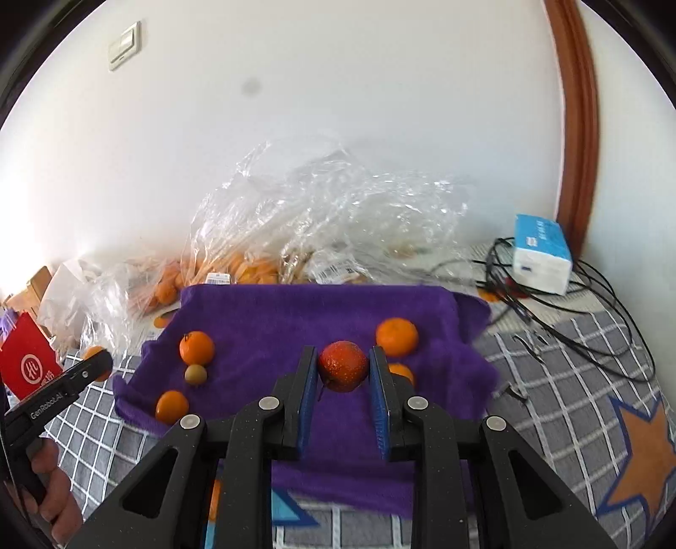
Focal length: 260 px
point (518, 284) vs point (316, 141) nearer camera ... point (518, 284)
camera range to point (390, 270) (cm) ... 32
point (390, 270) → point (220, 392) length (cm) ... 24
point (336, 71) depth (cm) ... 28
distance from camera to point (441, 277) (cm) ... 33
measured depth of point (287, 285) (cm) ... 31
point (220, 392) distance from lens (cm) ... 23
